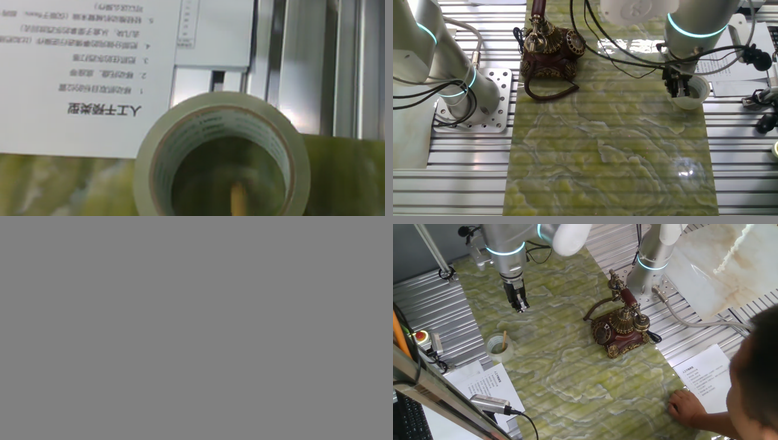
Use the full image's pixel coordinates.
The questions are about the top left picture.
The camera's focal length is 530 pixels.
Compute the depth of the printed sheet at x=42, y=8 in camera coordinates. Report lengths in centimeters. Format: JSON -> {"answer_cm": 41.2}
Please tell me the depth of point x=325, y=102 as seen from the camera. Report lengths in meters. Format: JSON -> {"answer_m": 0.363}
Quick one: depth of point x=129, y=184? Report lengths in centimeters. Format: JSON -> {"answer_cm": 36.1}
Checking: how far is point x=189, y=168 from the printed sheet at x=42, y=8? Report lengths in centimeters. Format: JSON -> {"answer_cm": 16.8}
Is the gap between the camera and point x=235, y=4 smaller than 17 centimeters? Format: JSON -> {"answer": false}
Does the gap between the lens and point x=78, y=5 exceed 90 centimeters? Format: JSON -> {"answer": false}
